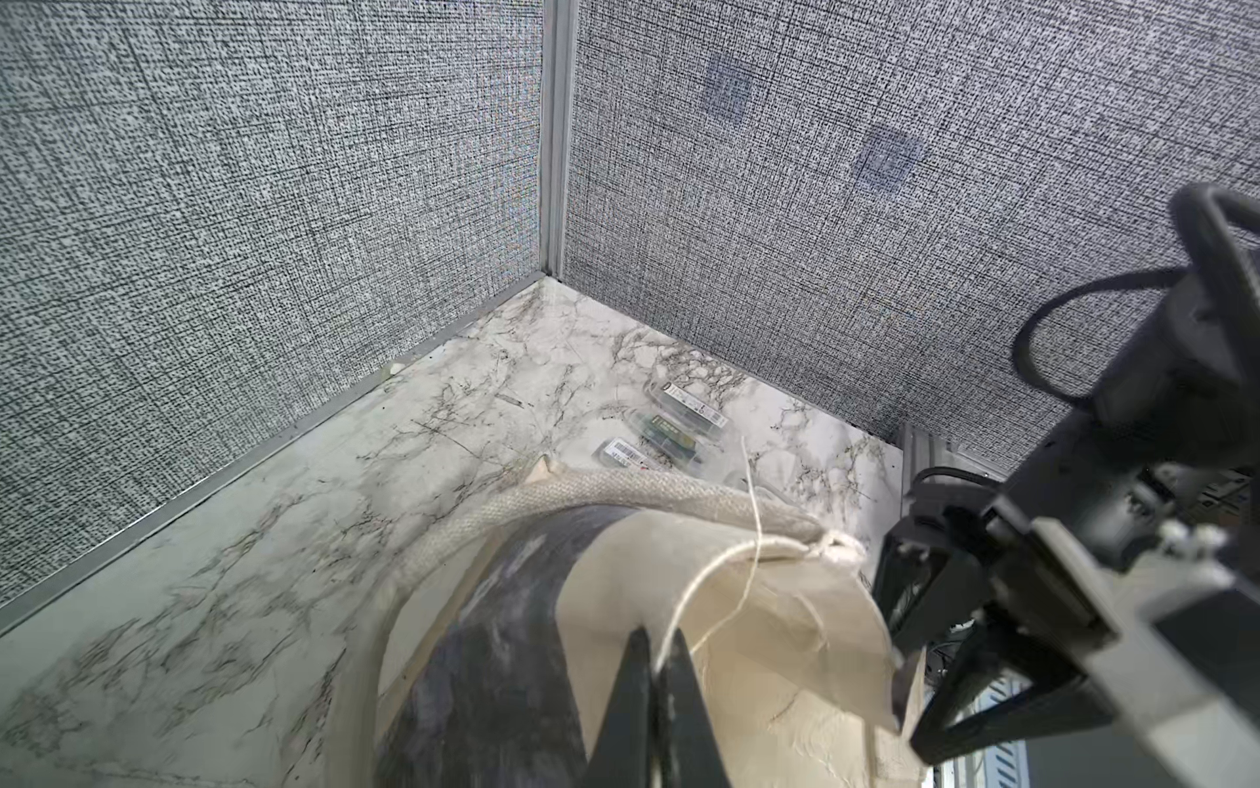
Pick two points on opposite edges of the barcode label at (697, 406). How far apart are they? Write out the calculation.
Real size ≈ 10.7 cm
Edge pixels: (665, 385), (725, 424)
Size in the image = √((725 − 665)² + (424 − 385)²) = 72 px
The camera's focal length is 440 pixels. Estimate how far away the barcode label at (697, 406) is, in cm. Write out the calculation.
Distance from the camera = focal length × real size ÷ size in the image = 440 × 10.7 ÷ 72 = 65.4 cm
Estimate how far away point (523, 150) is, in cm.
67.8
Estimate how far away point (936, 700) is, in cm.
20.2
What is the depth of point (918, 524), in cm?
21.1
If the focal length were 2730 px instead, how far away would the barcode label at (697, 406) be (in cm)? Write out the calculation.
Distance from the camera = focal length × real size ÷ size in the image = 2730 × 10.7 ÷ 72 = 405.7 cm
